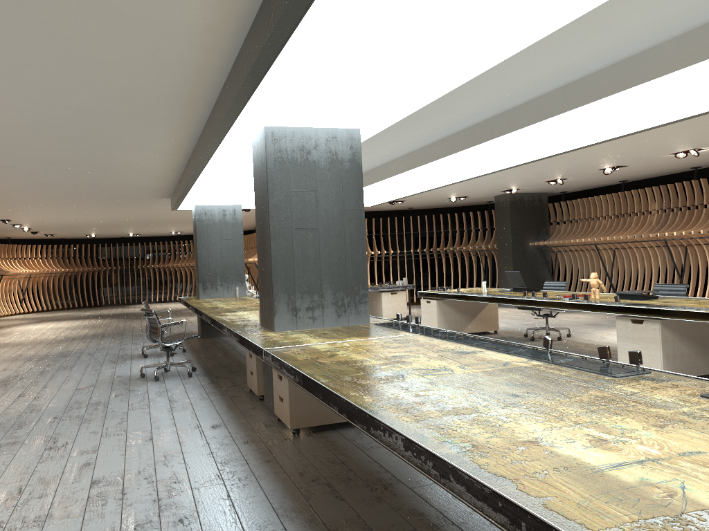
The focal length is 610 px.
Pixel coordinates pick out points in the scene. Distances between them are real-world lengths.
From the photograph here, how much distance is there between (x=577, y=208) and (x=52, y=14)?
13.0 meters

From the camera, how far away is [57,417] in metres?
5.74

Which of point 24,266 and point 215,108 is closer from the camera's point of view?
point 215,108

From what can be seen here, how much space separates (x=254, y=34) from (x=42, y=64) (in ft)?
5.42

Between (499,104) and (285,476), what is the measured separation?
13.0 ft

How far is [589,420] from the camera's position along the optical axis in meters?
2.09

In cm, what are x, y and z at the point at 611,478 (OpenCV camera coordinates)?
(65, 56, 155)

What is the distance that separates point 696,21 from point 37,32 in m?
4.13

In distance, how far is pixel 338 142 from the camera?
555 centimetres

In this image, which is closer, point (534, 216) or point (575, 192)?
point (534, 216)

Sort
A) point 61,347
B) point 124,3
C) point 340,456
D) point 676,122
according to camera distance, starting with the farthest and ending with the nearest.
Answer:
point 61,347 > point 676,122 > point 340,456 > point 124,3

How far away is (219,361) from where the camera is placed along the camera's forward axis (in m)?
8.63

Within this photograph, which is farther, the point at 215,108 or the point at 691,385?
the point at 215,108

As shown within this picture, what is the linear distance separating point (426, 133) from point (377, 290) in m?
6.13

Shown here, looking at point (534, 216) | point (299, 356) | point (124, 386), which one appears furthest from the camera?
point (534, 216)

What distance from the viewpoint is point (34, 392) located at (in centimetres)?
705

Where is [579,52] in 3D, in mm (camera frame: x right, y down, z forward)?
(1653, -1484, 4502)

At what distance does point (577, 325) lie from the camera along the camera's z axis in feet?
35.4

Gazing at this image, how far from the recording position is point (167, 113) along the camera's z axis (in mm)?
5665

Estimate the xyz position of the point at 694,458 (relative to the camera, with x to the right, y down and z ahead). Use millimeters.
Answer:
(921, 552, 1661)

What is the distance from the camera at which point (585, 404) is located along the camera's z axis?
90.5 inches

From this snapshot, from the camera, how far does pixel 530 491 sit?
4.88 ft

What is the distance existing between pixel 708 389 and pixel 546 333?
714 centimetres
